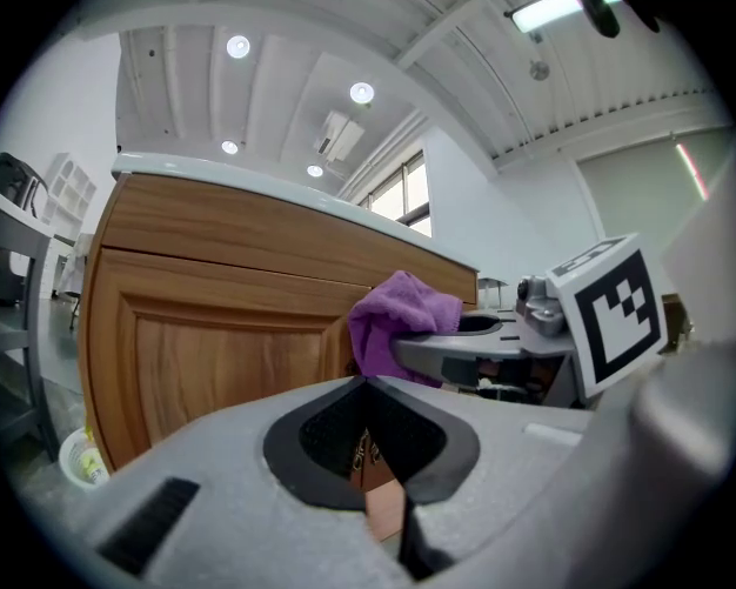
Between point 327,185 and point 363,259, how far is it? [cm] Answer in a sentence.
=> The distance from point 363,259 to point 327,185 is 673 cm.
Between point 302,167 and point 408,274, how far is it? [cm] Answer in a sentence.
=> The distance from point 408,274 to point 302,167 is 655 cm.
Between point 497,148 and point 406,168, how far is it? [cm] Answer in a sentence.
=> The distance from point 406,168 to point 497,148 is 274 cm.
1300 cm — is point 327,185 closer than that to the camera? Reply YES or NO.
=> YES.
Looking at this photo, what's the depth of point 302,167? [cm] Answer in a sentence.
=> The estimated depth of point 302,167 from the camera is 482 cm.
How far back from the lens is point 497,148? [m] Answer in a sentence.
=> The distance from the camera to point 497,148 is 1.79 m.
